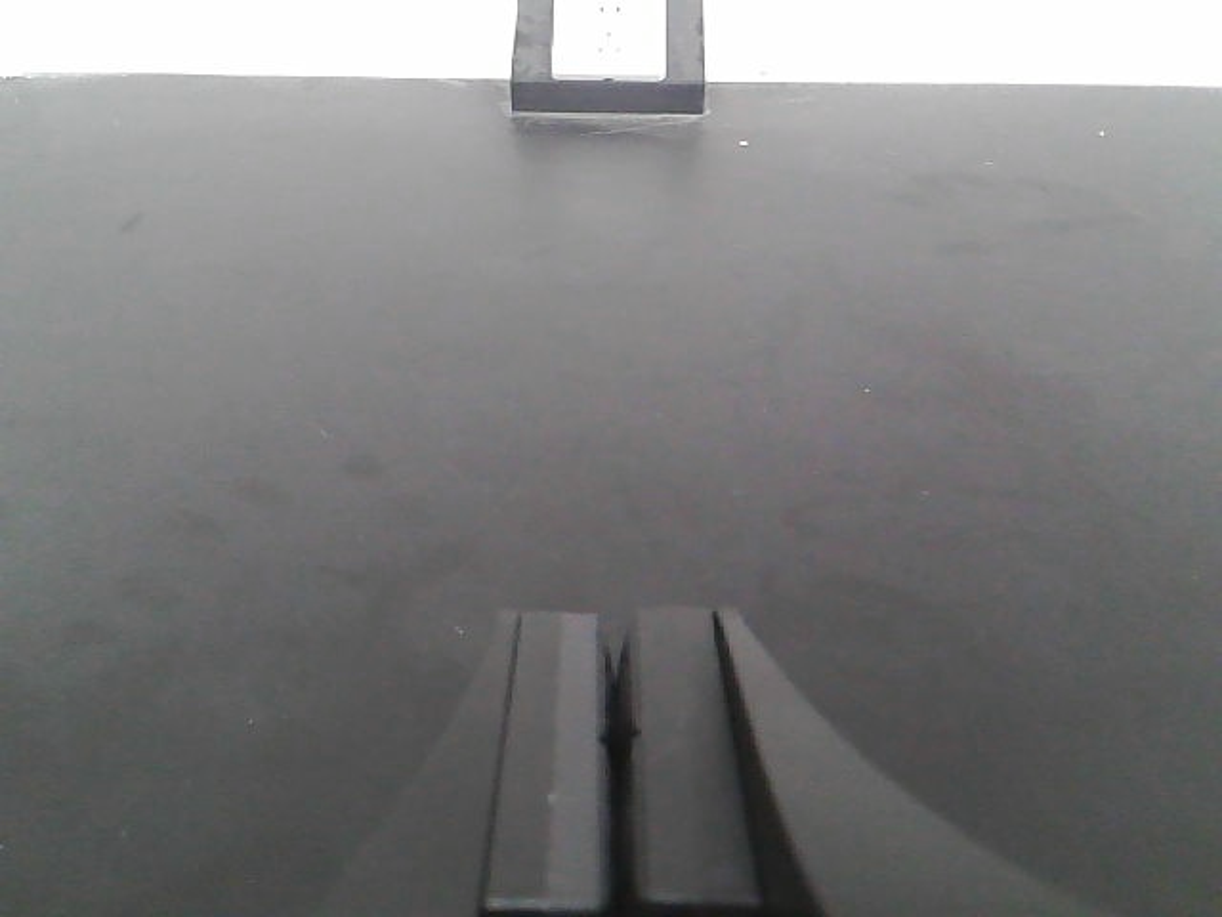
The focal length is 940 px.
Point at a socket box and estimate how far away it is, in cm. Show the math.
Pixel: (608, 54)
Edges: (514, 58), (703, 58)
Size in pixels = 703 - 514 = 189 px
True size ≈ 14.4 cm
Depth = focal length × true size / size in pixels = 940 × 14.4 / 189 = 71.6 cm
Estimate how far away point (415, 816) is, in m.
0.078
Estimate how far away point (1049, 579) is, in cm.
31.8
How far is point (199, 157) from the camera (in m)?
0.638
